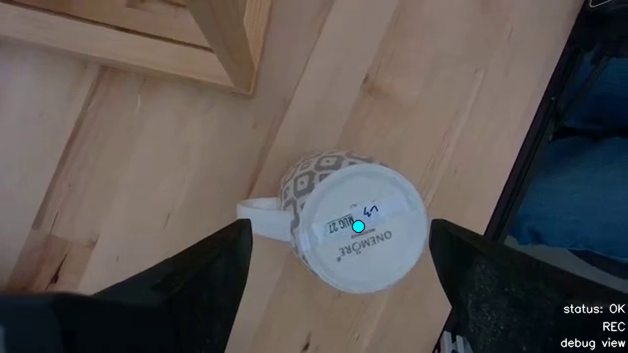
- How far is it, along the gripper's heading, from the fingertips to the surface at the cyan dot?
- 43 mm
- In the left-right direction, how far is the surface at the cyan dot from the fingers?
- right by 11 mm
